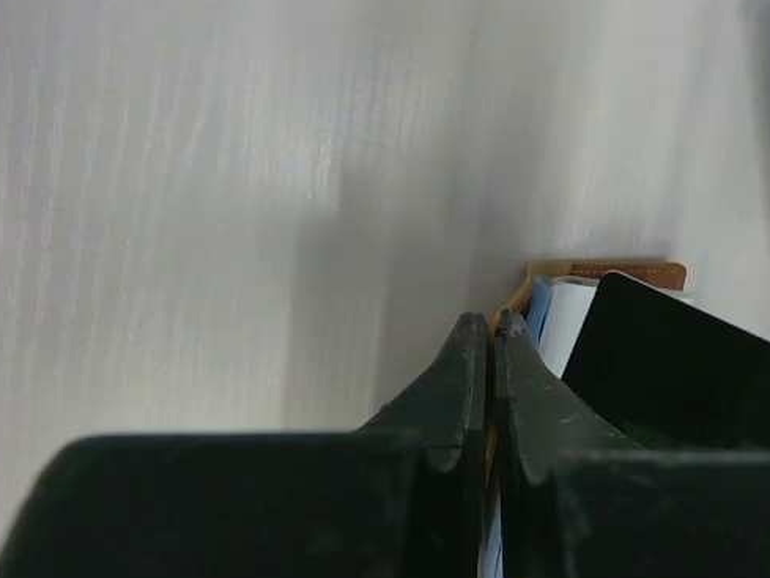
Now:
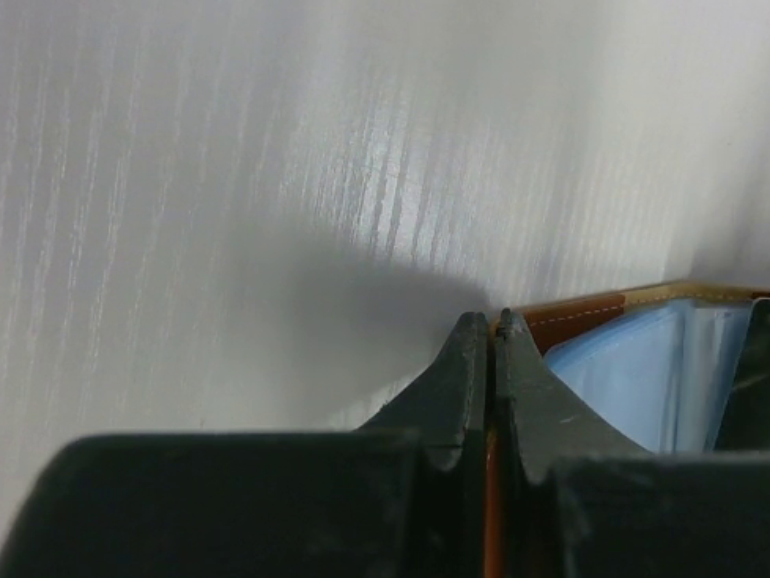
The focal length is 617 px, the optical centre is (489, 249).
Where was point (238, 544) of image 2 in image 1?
on the gripper
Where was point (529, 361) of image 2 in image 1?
on the gripper
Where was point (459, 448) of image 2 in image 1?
on the gripper
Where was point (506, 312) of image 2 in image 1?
on the gripper
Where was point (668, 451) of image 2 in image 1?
on the gripper
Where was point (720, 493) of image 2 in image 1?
on the gripper
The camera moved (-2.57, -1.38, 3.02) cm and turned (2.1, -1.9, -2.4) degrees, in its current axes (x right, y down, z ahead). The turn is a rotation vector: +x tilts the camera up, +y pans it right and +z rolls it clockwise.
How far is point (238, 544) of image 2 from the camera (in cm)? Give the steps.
Same point in image 1: it moves with the camera, so can't triangulate
Estimated depth ≈ 3.0 cm
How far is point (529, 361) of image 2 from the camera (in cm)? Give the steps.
Same point in image 1: it moves with the camera, so can't triangulate
Estimated depth ≈ 10.8 cm
